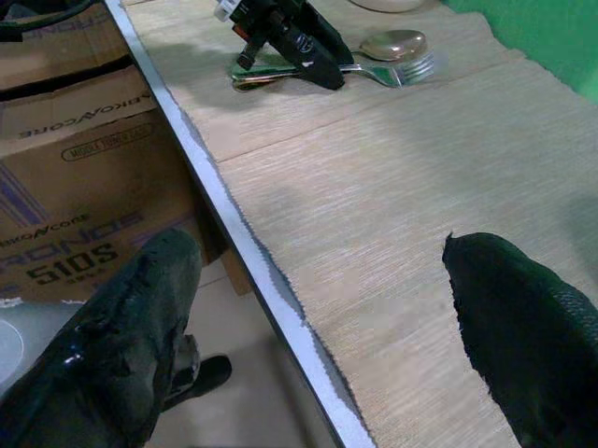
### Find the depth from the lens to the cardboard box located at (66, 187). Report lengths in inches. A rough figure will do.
23 in.

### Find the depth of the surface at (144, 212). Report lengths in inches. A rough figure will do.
28 in.

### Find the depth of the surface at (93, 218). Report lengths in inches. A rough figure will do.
26 in.

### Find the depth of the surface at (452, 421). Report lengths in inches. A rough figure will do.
7 in.

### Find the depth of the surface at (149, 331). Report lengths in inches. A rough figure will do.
3 in.

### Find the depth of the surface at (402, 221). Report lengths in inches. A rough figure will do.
10 in.

